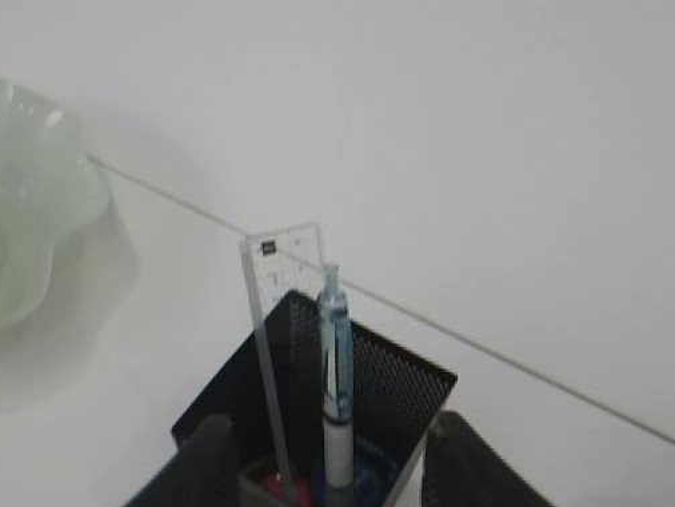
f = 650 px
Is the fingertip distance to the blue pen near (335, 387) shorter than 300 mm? Yes
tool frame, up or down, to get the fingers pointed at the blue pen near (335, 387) Down
